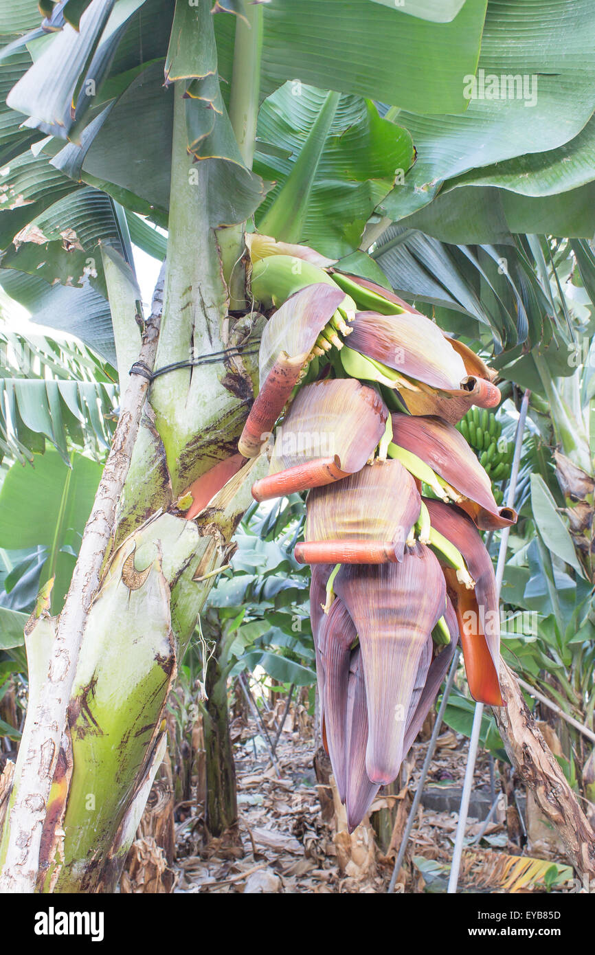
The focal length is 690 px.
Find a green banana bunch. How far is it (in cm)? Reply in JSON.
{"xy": [488, 445], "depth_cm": 247.3}
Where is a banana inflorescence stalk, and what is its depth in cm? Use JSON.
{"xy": [377, 502], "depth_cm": 77.1}
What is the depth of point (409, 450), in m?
0.842
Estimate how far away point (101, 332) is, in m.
1.549
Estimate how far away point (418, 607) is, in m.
0.759
